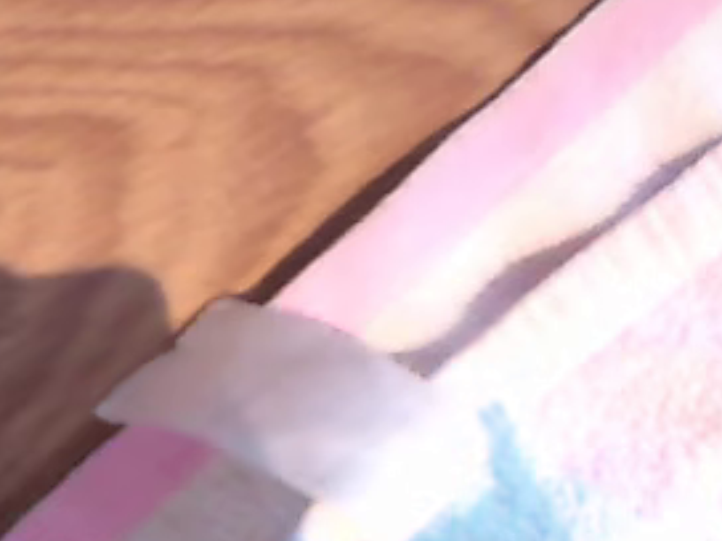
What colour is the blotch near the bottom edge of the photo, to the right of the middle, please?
Light blue.
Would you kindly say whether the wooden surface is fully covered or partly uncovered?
Partly uncovered.
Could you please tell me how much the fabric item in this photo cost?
Sorry, the photo can't show that.
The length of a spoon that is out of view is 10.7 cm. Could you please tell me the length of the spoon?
The spoon is 10.7 cm long.
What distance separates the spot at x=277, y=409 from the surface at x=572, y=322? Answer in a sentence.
The real-world distance between the spot at x=277, y=409 and the surface at x=572, y=322 is approximately 57 millimeters.
